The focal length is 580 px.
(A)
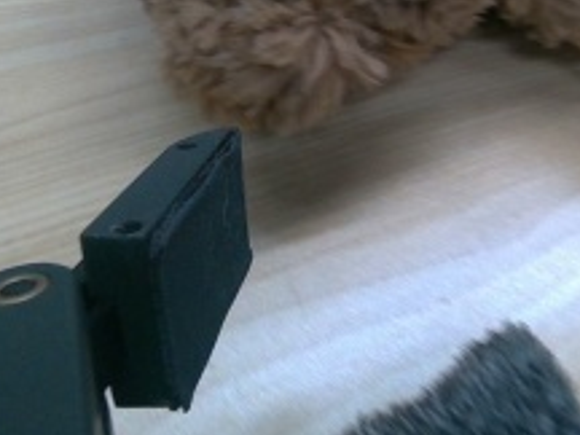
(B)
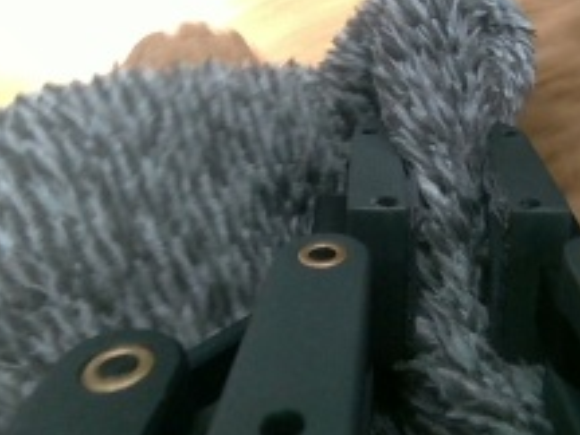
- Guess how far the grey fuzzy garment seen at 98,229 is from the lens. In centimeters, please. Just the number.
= 10.4
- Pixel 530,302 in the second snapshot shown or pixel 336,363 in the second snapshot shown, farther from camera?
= pixel 530,302 in the second snapshot shown
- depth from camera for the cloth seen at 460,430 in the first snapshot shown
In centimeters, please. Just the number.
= 13.9
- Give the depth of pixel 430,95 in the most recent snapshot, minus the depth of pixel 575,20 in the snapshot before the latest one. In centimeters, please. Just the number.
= -8.2
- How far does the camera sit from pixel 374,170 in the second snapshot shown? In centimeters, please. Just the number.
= 9.1
